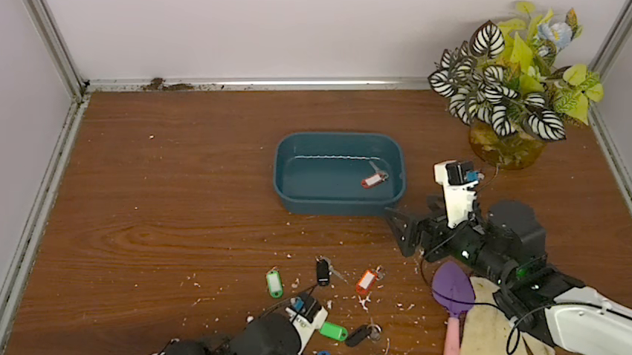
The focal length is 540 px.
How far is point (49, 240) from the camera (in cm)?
101.6
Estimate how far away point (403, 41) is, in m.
1.176
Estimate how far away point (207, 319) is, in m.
0.892
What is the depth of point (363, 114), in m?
1.204
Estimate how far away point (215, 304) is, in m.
0.917
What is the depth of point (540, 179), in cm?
108.7
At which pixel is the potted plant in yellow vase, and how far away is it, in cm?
(507, 82), 90.6 cm
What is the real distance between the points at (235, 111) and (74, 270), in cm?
46.4
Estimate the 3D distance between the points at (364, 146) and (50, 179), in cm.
66.6
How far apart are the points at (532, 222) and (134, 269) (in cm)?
66.8
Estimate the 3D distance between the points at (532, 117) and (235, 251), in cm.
56.3
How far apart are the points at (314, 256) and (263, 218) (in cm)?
12.4
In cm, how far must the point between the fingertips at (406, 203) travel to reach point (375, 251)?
16.7
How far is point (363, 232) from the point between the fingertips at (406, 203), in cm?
17.3
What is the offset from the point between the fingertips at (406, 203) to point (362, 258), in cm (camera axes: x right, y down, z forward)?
-5.6, 11.6, 11.6
